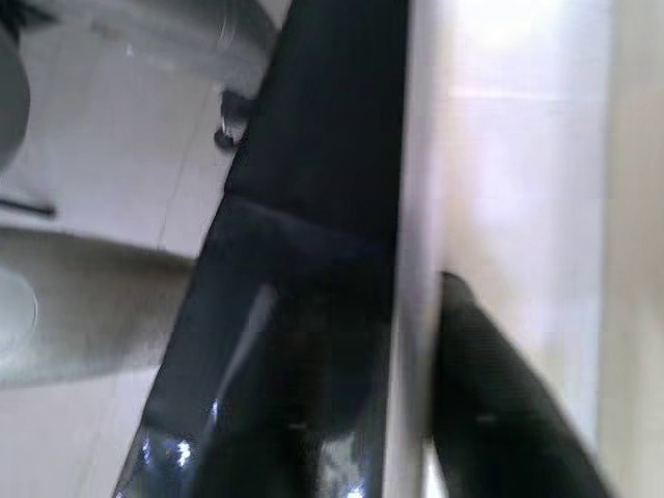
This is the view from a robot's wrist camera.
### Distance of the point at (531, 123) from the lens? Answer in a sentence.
The depth of the point at (531, 123) is 0.139 m.

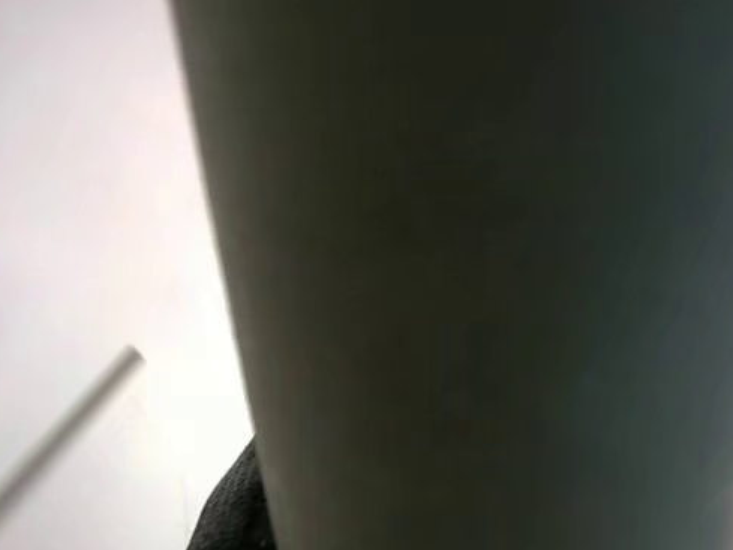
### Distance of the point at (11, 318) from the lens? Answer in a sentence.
The depth of the point at (11, 318) is 0.782 m.

